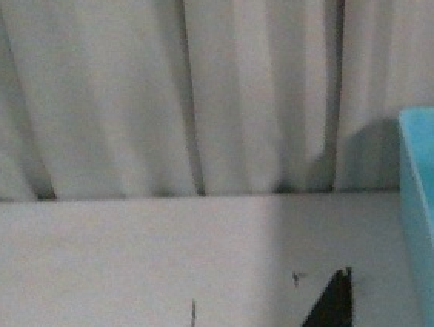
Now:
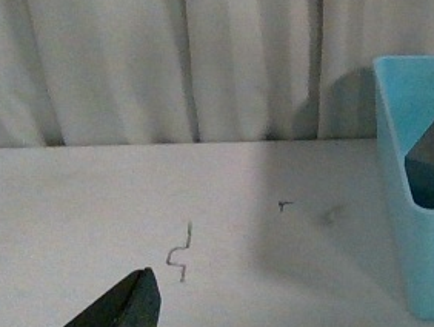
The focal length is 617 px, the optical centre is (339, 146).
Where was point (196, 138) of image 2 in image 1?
[200, 191]
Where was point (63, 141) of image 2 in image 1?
[54, 194]
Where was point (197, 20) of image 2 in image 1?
[202, 67]
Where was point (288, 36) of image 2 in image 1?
[304, 82]
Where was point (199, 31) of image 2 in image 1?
[203, 79]
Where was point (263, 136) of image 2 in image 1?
[275, 189]
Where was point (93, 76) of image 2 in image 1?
[85, 126]
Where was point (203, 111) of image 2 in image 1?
[209, 163]
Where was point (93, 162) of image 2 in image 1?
[85, 220]
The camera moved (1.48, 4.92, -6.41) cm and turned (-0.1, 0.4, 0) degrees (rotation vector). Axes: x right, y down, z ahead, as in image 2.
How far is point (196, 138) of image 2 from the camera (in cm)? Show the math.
Same point in image 1: (200, 191)
Lens distortion: small
With the camera's turn undone = (200, 191) rotated by (0.1, -0.4, 0) degrees = (195, 190)
Disparity in y = 190 - 138 = 52 px
Pixels from centre = 190 - 146 = 44 px
Depth = (focal length × move down - pixels from centre × move ahead) / disparity = (617 × 4.92 - 44 × (-6.41)) / 52 = (3035.64 - (-282.04)) / 52 = 3317.68 / 52 = 63.8 cm
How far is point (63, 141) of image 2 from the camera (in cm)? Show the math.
Same point in image 1: (54, 194)
Lens distortion: small
With the camera's turn undone = (54, 194) rotated by (0.1, -0.4, 0) degrees = (49, 193)
Disparity in y = 193 - 141 = 52 px
Pixels from centre = 193 - 146 = 47 px
Depth = (focal length × move down - pixels from centre × move ahead) / disparity = (617 × 4.92 - 47 × (-6.41)) / 52 = (3035.64 - (-301.27)) / 52 = 3336.91 / 52 = 64.2 cm
